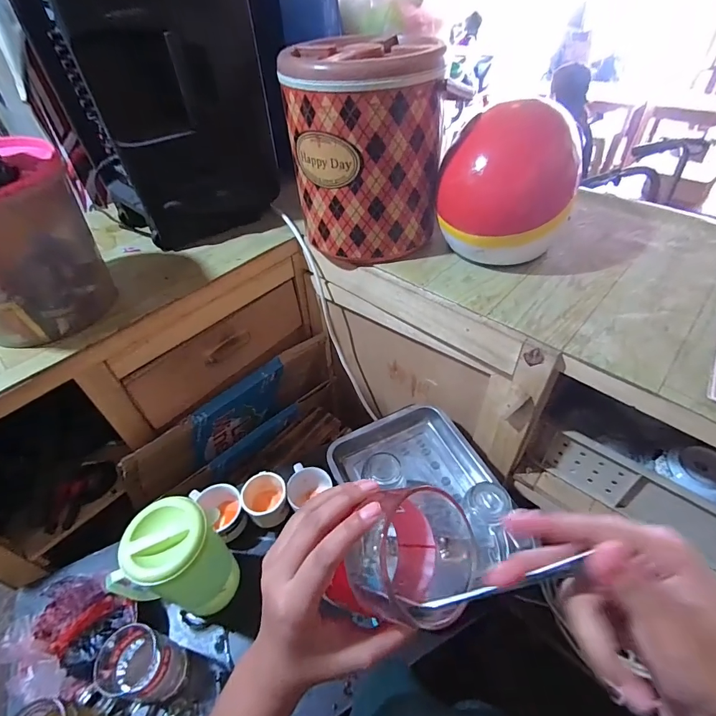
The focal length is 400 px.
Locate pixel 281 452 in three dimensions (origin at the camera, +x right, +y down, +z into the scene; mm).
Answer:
(-188, 232, 977)

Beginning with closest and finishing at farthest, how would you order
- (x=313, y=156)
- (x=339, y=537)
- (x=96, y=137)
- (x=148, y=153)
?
(x=339, y=537) → (x=313, y=156) → (x=148, y=153) → (x=96, y=137)

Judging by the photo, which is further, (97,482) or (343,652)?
(97,482)

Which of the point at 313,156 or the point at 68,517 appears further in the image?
the point at 68,517

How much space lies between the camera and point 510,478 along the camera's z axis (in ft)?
2.716

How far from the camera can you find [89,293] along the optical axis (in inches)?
26.54

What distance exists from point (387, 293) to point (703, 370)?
0.492 m

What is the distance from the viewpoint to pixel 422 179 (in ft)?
2.295

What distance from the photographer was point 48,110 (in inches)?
41.92

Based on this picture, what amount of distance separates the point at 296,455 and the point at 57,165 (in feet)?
2.371

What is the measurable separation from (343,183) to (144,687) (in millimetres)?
758

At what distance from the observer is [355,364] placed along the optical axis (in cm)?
102.6

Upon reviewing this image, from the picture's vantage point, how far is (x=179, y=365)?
80.4cm

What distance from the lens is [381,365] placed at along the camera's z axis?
0.971m

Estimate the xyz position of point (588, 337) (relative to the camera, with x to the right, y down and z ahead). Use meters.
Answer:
(0.344, -0.031, 0.597)

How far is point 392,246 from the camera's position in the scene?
752 mm

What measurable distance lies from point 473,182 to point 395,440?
0.505 metres

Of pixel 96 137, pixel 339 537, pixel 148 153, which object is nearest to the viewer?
pixel 339 537

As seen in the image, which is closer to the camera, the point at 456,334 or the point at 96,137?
the point at 456,334

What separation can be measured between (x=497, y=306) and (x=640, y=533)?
0.500 m

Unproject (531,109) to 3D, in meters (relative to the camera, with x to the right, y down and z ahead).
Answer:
(0.287, -0.412, 0.662)

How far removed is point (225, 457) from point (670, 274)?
94.0 cm

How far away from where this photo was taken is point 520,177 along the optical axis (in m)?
0.622
